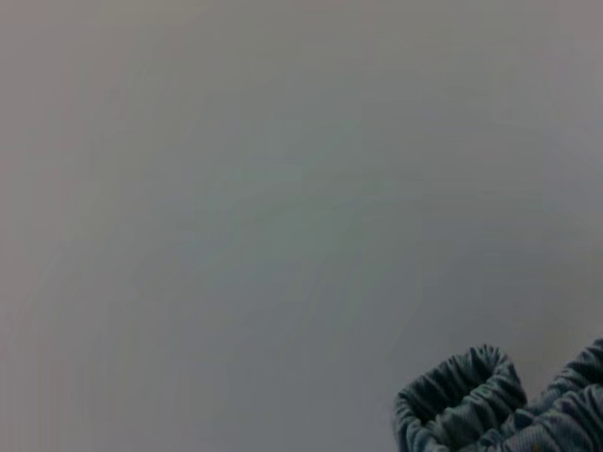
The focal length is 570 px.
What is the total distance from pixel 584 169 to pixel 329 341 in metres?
0.16

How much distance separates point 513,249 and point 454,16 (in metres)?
0.12

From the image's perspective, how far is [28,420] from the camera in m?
0.31

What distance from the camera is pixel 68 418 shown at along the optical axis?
0.32 meters

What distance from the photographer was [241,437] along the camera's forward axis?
1.062ft

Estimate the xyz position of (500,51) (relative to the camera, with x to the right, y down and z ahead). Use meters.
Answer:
(0.093, -0.085, 0.278)

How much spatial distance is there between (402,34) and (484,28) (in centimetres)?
3.9

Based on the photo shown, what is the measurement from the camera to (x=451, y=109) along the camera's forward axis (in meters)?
0.28

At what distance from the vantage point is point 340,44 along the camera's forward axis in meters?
0.28

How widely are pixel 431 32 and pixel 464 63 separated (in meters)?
0.02

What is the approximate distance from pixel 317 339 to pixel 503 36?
0.18 m

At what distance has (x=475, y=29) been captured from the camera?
27.7 cm

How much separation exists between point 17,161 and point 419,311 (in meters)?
0.22

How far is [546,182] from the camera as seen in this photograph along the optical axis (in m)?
0.29

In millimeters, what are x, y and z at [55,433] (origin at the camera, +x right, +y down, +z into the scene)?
(-139, 114, 318)

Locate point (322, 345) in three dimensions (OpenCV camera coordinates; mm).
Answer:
(8, 63, 307)

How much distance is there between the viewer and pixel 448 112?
0.28 metres

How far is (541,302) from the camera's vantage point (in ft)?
0.99
